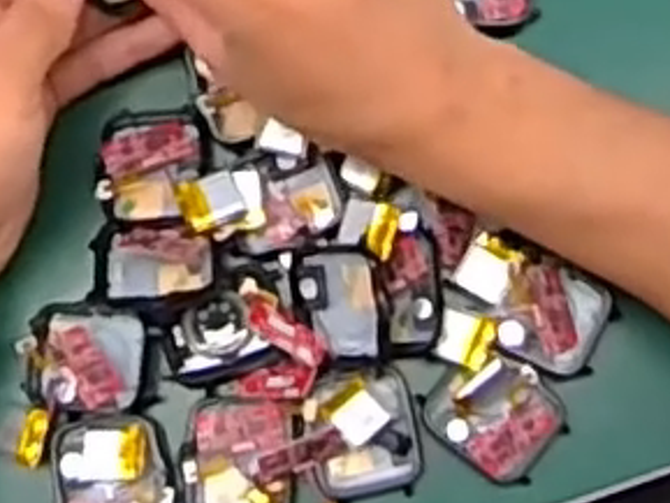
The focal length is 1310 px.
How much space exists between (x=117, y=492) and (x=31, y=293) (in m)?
0.076

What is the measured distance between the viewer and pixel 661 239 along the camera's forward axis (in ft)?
1.333

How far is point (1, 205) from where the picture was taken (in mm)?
432

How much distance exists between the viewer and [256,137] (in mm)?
467

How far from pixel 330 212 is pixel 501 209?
0.071 metres

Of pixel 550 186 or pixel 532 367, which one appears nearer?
pixel 550 186

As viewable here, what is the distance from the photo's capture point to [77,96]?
472 mm

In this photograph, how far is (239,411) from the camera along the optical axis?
45.6cm

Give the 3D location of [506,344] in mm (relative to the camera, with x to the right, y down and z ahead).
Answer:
(60, 32, 454)

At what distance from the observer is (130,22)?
459 mm

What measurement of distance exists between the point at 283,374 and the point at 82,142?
109 mm

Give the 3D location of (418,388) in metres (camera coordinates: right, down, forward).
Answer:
(0.030, 0.049, 0.464)

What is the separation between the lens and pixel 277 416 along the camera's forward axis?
45.5cm

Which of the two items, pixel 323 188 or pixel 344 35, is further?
pixel 323 188

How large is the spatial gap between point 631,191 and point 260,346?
0.139 metres

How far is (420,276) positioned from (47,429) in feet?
0.455

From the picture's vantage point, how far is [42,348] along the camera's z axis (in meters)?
0.462

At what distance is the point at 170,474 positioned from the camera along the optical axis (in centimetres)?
45.5

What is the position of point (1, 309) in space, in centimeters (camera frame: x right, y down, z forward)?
(-11.5, 2.0, 46.4)

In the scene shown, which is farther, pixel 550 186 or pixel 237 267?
pixel 237 267

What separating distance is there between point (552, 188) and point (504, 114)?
0.028 metres
